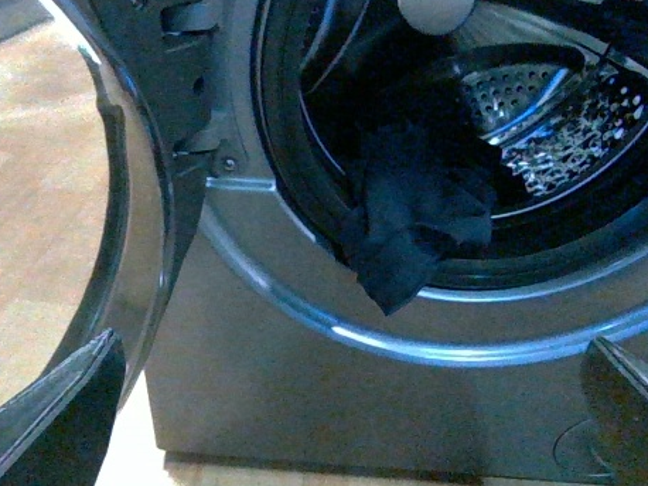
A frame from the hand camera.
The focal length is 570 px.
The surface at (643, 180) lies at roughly 51.0 cm from the camera.
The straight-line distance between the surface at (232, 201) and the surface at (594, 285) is 31.3 cm.
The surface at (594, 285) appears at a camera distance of 48.8 cm.
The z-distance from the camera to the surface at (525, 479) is 65.1 cm.
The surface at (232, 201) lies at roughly 45.6 cm from the camera.
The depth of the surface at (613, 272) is 48.2 cm.
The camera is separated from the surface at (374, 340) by 51.1 cm.
